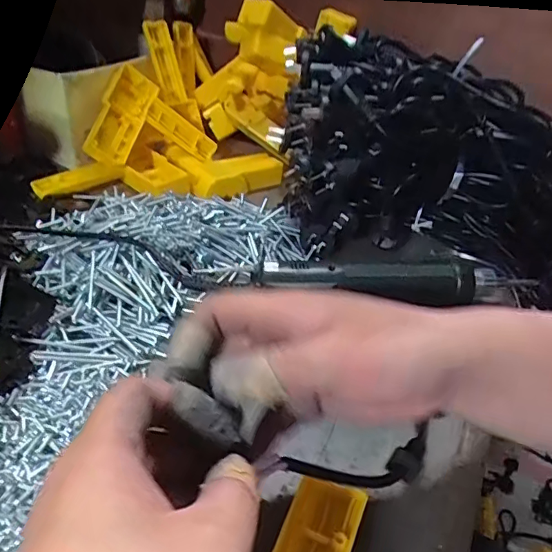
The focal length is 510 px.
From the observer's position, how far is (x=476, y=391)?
0.25m

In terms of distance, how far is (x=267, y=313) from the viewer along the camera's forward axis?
0.23 metres

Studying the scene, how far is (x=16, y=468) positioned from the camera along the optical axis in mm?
290

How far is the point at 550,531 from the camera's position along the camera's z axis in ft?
3.61

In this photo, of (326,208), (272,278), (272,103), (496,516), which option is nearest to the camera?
(272,278)

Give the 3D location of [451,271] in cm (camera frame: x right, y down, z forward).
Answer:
(14.8, -0.4, 43.0)

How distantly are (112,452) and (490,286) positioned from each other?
0.37 meters

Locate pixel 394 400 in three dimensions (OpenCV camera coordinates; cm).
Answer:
(5.0, 5.3, 21.7)

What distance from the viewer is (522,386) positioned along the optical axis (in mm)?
255

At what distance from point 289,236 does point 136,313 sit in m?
0.19

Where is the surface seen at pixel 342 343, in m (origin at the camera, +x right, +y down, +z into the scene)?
(0.027, 0.028, 0.209)

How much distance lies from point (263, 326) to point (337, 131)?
0.29 meters

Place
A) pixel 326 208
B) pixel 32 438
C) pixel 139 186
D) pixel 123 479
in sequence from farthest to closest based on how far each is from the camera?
pixel 139 186 > pixel 326 208 > pixel 32 438 > pixel 123 479

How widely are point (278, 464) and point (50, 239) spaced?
0.31 meters

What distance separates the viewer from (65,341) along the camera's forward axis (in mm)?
374

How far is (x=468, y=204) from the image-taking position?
1.618 ft

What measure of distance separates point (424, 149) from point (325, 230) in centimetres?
11.8

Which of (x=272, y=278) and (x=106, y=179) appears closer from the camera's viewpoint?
(x=272, y=278)

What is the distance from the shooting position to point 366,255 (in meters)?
0.53

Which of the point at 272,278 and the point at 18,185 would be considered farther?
the point at 18,185

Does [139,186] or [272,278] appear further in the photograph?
[139,186]

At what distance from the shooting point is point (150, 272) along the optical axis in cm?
43.0

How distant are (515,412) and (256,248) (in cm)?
30.0
